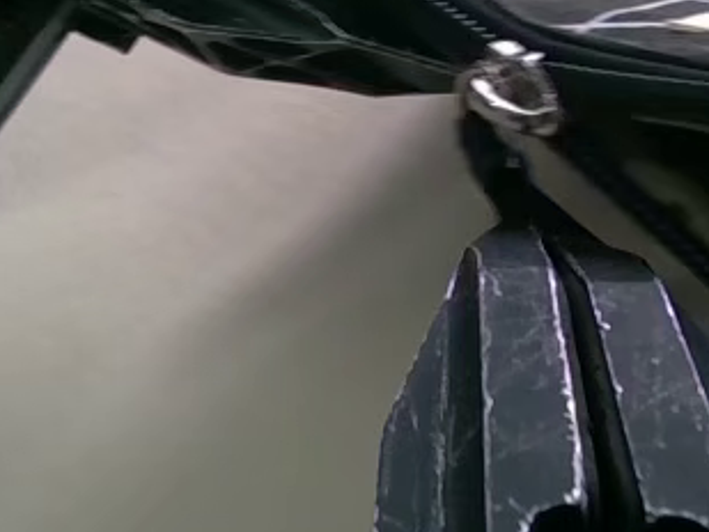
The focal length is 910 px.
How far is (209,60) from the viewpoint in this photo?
0.134 m

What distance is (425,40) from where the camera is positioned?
11.3cm

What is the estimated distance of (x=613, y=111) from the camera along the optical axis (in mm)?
92

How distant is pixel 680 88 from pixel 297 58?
0.056 m

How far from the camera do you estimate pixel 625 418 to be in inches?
2.51

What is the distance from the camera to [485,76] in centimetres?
9.9

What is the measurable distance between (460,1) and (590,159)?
0.087 ft

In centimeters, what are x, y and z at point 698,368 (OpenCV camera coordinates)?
(2.6, 0.8, 6.8)

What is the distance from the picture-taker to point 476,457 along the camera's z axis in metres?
0.063

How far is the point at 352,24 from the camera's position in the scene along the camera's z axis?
0.389 feet

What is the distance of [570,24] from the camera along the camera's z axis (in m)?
0.101

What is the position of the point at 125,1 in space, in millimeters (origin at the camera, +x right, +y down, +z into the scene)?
(-32, -37, 129)

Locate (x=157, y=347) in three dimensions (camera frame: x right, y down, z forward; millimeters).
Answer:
(-40, 16, 196)

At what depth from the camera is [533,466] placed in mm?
61
